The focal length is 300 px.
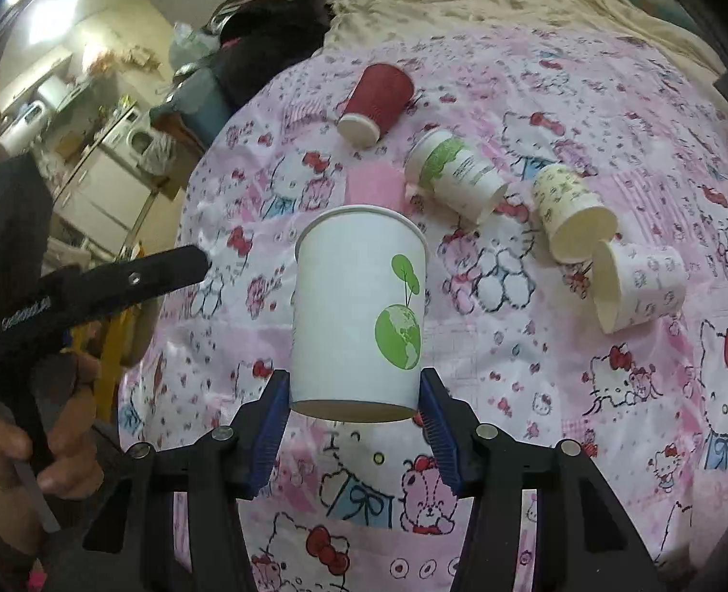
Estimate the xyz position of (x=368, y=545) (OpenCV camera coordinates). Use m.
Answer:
(0.005, 0.186, 0.164)

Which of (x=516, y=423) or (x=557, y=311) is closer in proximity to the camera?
(x=516, y=423)

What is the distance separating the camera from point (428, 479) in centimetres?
17.8

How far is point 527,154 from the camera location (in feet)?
0.925

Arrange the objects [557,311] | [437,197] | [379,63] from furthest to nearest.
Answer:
1. [379,63]
2. [437,197]
3. [557,311]

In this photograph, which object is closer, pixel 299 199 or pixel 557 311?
pixel 557 311

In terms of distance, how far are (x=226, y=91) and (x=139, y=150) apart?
2.527 m

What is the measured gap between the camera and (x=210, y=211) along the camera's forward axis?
16.34 inches

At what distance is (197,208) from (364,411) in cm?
49.3

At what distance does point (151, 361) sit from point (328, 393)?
1.335 ft

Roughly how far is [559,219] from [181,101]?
63.3 centimetres

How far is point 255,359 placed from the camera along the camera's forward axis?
0.287m

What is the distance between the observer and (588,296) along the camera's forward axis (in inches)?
8.02

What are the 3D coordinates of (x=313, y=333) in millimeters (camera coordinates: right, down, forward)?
(-20, 15, 116)

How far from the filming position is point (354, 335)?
0.112 metres

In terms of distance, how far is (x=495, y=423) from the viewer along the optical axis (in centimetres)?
18.5

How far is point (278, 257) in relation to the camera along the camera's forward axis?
0.343 metres

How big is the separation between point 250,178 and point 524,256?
0.396 m

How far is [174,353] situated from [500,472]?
381mm

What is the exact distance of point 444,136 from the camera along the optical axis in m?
0.243

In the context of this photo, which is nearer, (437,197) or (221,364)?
(437,197)

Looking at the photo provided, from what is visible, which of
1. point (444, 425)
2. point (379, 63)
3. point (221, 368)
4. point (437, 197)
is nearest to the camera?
point (444, 425)

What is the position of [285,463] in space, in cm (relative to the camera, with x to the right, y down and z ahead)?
(-6.4, 13.9, 21.1)
